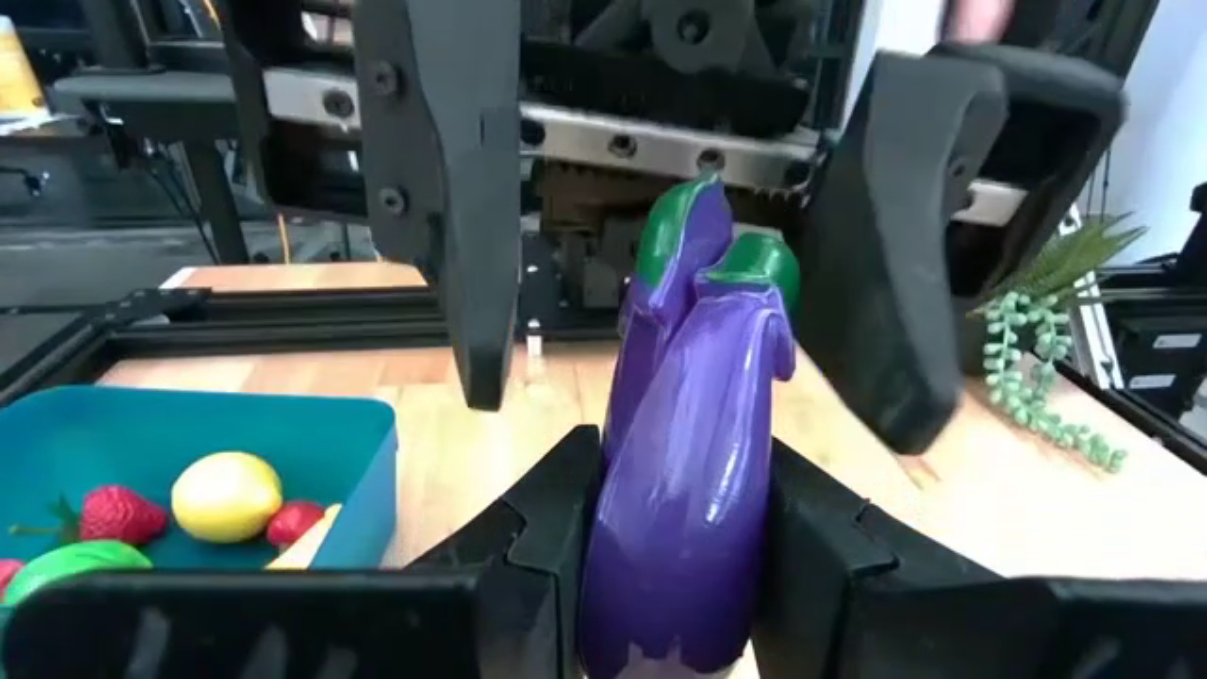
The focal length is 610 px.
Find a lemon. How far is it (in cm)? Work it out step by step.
Pixel: (229, 487)
Opposite edges: (227, 451), (227, 542)
Apparent size = 542 - 451 = 91 px
Real size ≈ 4.2 cm
Depth = focal length × real size / apparent size = 610 × 4.2 / 91 = 28.2 cm
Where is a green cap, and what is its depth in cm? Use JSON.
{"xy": [760, 261], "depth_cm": 8.9}
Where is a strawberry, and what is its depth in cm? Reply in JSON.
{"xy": [298, 512], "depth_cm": 29.3}
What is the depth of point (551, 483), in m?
0.078
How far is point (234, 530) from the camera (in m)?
0.283
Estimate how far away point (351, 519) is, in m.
0.246
